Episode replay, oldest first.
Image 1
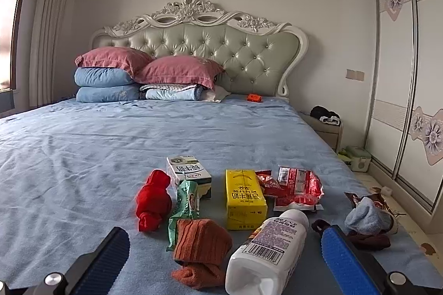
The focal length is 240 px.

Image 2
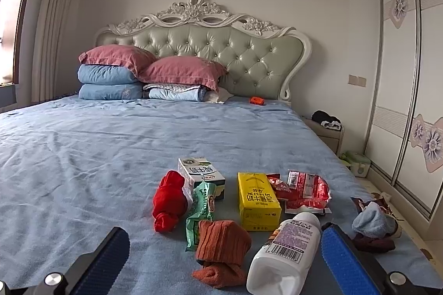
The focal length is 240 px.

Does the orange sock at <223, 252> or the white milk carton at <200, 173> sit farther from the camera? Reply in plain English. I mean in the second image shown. The white milk carton is the more distant one.
